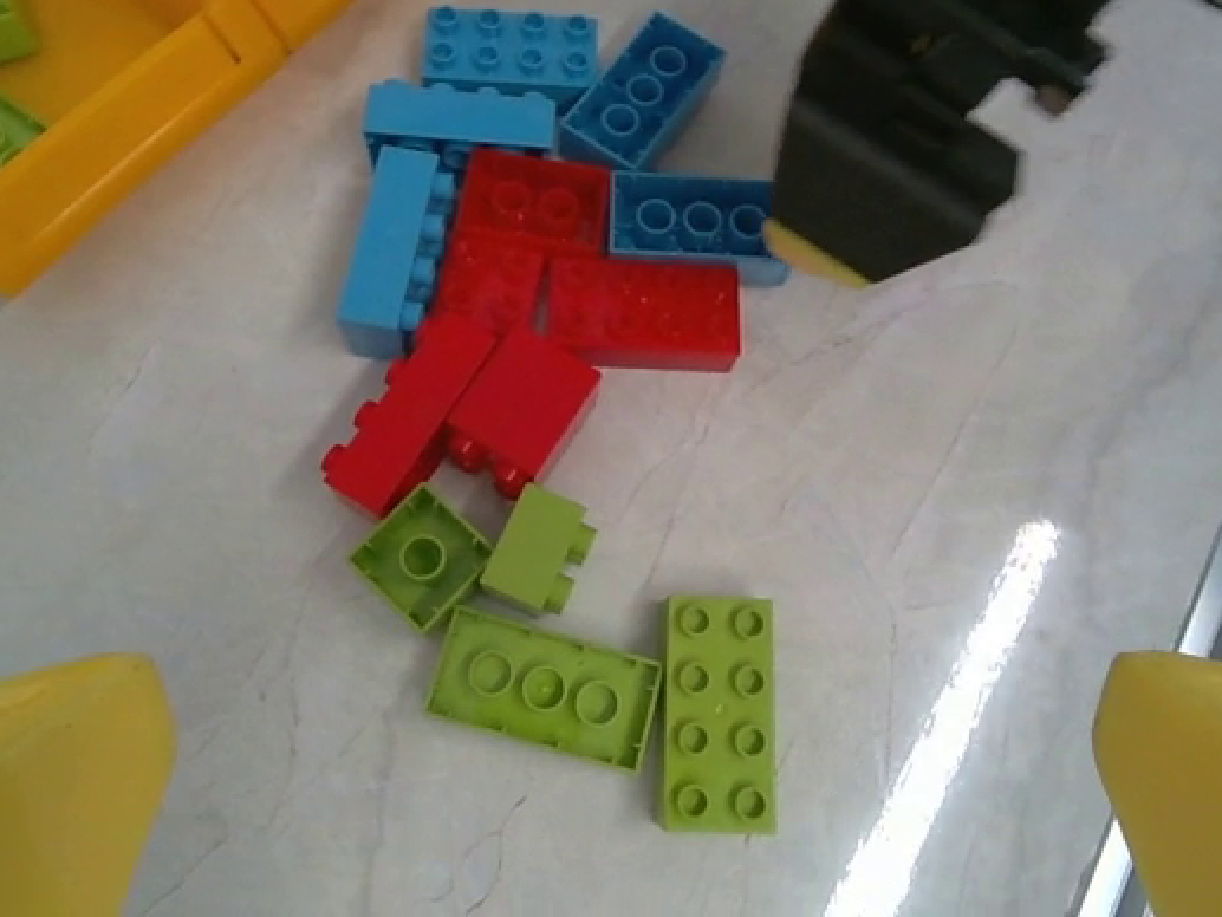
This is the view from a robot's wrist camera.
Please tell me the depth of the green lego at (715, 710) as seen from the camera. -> 263 millimeters
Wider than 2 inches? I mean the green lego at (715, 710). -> no
